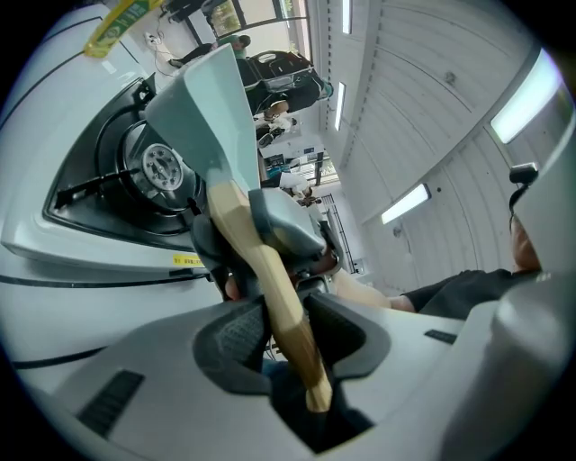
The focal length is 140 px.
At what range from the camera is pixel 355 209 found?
364.3 cm

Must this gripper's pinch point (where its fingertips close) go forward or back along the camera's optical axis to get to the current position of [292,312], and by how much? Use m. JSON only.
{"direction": "back", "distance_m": 0.035}

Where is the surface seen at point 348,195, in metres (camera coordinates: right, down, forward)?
(1.759, -1.029, 3.727)

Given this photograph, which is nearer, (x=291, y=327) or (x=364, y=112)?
(x=291, y=327)

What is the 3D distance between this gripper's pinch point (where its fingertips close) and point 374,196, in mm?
3402

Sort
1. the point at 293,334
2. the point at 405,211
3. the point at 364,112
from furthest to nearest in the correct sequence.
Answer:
the point at 364,112 > the point at 405,211 > the point at 293,334

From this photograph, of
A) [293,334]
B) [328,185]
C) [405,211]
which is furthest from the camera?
[328,185]

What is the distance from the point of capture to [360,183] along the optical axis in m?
3.231

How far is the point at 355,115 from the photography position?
2156 mm

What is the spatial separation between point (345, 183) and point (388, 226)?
188.0cm

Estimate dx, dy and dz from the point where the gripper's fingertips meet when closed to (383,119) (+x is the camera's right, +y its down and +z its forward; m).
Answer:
(1.595, -1.939, 1.507)

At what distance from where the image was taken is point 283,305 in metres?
0.075

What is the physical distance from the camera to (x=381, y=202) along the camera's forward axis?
255.6cm

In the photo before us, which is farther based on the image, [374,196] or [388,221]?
[374,196]

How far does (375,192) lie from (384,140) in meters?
1.148

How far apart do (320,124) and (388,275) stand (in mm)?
5012

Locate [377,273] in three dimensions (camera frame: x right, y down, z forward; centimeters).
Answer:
(245.6, 117.9, 328.0)

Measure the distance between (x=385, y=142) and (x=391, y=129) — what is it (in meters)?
0.299

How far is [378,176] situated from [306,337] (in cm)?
317.5

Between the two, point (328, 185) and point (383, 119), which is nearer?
point (383, 119)

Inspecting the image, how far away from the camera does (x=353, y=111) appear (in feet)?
6.761

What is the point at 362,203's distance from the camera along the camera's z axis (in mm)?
3458

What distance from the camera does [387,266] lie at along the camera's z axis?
2.915 metres

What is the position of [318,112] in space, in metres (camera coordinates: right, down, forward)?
(0.914, -3.709, 3.383)

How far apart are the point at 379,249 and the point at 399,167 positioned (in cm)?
217.4

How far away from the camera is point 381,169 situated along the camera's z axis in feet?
7.369

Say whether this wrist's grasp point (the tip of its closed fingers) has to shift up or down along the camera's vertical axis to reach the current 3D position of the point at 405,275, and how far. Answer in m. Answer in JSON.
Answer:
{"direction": "down", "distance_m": 0.890}
